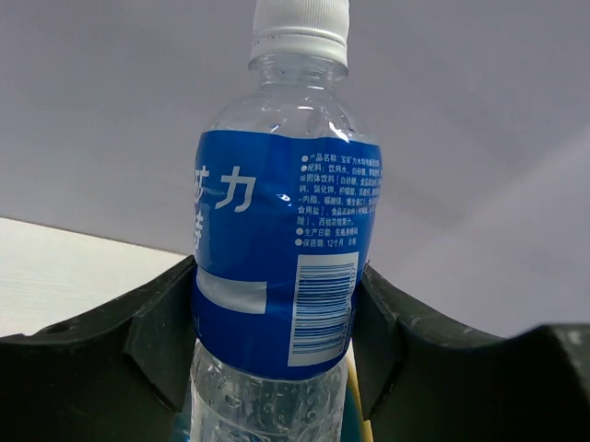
The spot at pixel x=295, y=145 and the spot at pixel x=334, y=380: which is further from the camera?
Answer: spot at pixel x=334, y=380
The spot at pixel x=177, y=236 and the blue-label bottle @ x=277, y=267: which is further from the camera?
Answer: spot at pixel x=177, y=236
The spot at pixel x=70, y=58 and the spot at pixel x=223, y=315: which is further from the camera?
Answer: spot at pixel x=70, y=58
The spot at pixel x=172, y=105 and the spot at pixel x=257, y=252: which is further from the camera?
Answer: spot at pixel x=172, y=105
Not the pixel distance, the real one: how far is the spot at pixel x=223, y=315 from the blue-label bottle @ x=277, y=267? Give it in centimetres.
Answer: 2.2
